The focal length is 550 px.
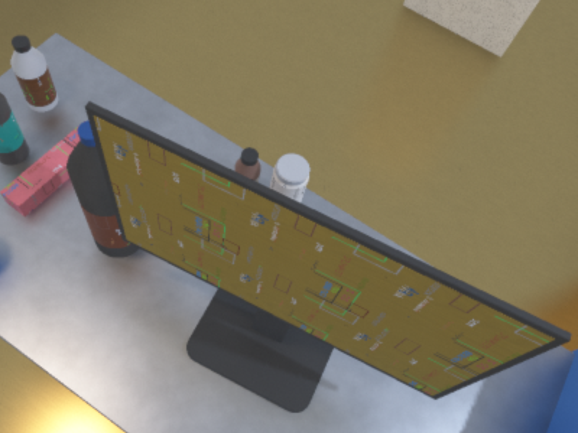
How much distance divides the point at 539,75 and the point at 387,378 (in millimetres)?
1821

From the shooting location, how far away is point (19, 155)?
98.3 centimetres

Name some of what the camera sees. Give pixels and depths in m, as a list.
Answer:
- box (41,176): 0.949 m
- monitor (301,280): 0.644 m

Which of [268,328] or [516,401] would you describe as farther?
[516,401]

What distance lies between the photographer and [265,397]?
862 mm

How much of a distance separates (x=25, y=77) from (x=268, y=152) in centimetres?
102.3

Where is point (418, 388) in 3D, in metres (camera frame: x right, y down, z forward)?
(0.179, 0.239, 0.764)

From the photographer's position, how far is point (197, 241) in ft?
2.26

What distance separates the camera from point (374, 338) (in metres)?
0.69

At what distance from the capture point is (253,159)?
0.93 metres

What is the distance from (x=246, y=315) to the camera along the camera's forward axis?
0.92 m

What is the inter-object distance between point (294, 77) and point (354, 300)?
1.59 m

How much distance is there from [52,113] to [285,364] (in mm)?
661

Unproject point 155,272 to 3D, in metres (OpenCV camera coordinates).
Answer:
(-0.232, 0.097, 0.941)

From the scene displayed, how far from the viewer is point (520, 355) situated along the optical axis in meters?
0.56

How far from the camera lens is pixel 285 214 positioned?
0.54 metres
